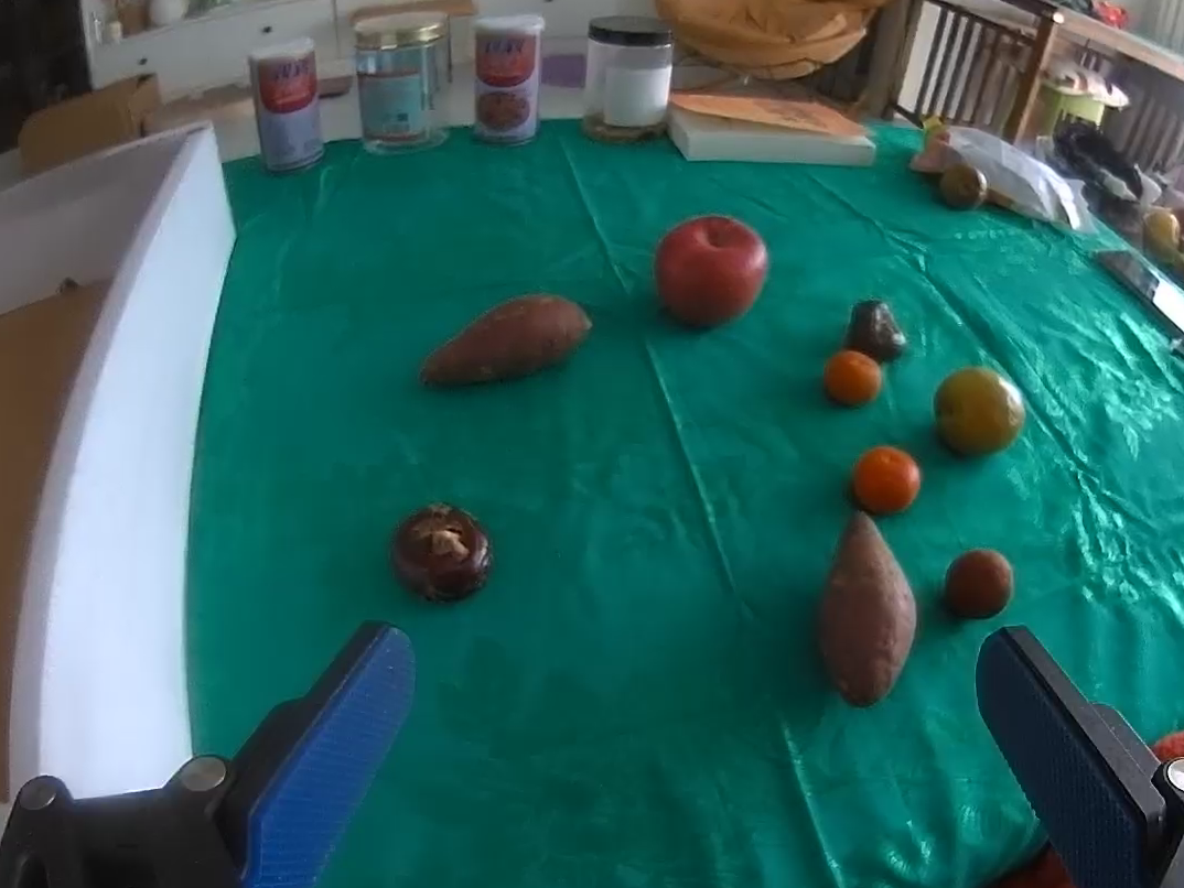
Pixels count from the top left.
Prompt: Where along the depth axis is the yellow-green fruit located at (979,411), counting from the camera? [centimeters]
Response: 33.9 cm or so.

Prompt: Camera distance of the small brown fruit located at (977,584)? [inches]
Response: The depth is 10.6 in.

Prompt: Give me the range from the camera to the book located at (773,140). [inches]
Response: 24.1 in from the camera.

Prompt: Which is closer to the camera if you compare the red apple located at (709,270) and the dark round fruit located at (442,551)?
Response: The dark round fruit, it seems.

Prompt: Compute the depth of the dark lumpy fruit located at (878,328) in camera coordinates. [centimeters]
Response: It's roughly 39.5 cm from the lens.

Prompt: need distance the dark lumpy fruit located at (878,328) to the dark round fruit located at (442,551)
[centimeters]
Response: About 27.6 cm, straight-line.

